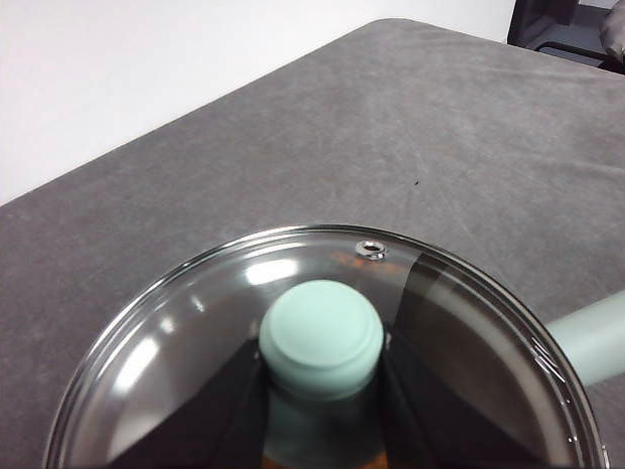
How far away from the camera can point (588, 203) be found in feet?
1.375

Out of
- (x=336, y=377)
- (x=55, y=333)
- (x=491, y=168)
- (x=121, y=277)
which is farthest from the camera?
(x=491, y=168)

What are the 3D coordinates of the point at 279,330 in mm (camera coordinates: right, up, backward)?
(-8, -23, -110)

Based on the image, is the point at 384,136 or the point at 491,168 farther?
the point at 384,136

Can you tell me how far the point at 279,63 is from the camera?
643mm

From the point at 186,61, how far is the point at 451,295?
458mm

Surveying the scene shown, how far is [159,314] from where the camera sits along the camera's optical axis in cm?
17.4

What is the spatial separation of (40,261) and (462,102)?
0.484m

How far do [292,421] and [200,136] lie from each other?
45.6cm

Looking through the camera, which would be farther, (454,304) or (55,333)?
(55,333)

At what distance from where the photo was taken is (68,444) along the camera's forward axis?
0.138 metres

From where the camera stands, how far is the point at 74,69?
44.3 centimetres

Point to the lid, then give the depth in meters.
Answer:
(326, 372), 0.103 meters

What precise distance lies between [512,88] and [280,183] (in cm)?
34.4

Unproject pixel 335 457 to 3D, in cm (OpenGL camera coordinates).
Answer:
(0.6, -5.4, -11.1)

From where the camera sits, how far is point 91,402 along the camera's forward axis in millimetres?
149

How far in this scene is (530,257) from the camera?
0.375m

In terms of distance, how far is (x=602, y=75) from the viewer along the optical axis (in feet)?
1.962
